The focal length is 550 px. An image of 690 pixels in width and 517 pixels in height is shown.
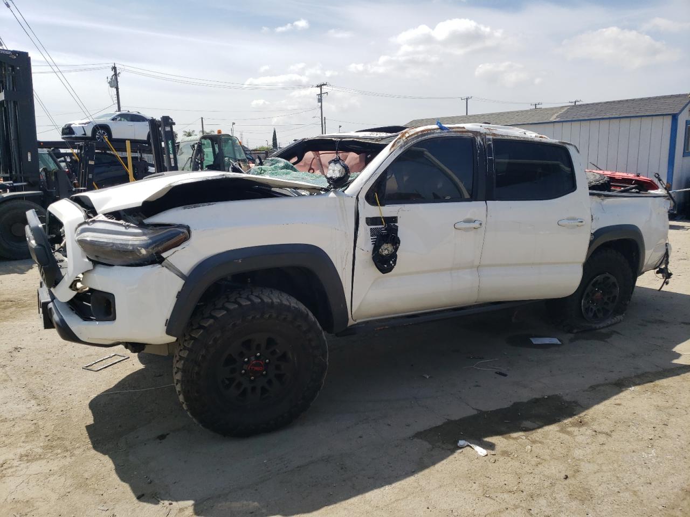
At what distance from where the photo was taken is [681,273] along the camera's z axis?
8180mm

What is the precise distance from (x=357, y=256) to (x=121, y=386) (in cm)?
216

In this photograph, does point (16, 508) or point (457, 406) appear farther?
point (457, 406)

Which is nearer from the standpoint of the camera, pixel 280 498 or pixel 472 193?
pixel 280 498

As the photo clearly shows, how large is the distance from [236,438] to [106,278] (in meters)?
1.26

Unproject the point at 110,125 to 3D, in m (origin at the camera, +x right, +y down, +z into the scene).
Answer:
(-7.41, -4.19, 17.48)

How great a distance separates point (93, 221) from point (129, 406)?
149 cm

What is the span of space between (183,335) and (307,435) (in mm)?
1011

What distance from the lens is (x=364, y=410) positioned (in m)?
3.87

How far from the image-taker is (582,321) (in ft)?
17.9

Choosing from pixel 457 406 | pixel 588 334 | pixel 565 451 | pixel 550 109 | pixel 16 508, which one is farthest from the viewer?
pixel 550 109

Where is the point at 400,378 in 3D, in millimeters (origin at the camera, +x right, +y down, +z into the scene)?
(443, 962, 4441)

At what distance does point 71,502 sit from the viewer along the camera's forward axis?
112 inches

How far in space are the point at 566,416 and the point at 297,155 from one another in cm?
335

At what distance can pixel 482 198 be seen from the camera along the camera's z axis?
4250 millimetres

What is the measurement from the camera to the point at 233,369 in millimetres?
3326

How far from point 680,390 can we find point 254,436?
316 centimetres

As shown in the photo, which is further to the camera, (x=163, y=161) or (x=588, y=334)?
(x=163, y=161)

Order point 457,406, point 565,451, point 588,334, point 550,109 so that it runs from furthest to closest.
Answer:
point 550,109 > point 588,334 > point 457,406 > point 565,451

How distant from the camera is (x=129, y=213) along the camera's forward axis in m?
3.33

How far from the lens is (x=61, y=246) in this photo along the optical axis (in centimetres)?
392

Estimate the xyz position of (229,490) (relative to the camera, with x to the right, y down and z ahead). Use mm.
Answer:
(-610, 1232, 2936)

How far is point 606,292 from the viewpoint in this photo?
5539 mm
